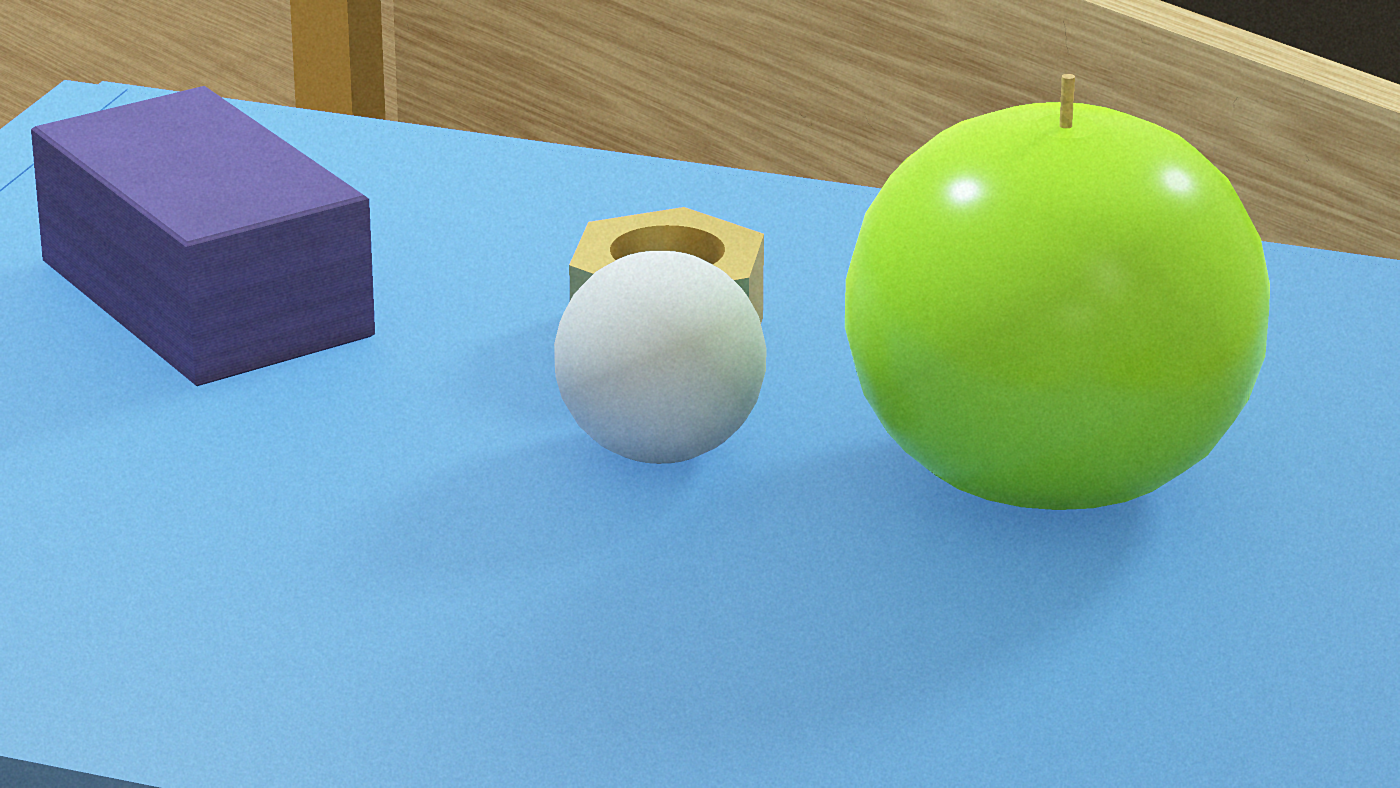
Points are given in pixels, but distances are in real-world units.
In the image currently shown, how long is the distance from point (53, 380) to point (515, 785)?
0.185 meters

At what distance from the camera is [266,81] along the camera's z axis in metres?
4.511

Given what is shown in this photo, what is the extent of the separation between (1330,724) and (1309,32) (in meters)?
1.287

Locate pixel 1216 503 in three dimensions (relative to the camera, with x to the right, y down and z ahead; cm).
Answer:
(10.2, 2.2, 71.5)

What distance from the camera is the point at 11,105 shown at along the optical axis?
4.441 m

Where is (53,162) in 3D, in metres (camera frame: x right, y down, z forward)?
(-0.141, -0.051, 0.791)

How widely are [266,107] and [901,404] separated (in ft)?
0.857

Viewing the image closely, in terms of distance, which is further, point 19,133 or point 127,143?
point 19,133

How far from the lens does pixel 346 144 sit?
2.863 feet

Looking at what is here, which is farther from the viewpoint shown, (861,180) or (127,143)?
(861,180)

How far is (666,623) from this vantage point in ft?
2.208

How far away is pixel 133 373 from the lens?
2.506 feet

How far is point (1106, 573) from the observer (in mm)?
690

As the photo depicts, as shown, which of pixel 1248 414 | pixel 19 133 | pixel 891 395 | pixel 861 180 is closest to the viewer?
pixel 891 395

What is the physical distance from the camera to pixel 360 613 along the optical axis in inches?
26.62

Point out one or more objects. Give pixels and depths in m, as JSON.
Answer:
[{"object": "ball", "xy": [660, 357], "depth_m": 0.703}]

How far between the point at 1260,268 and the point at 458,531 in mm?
163

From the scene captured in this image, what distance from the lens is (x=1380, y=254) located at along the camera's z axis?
4.052ft
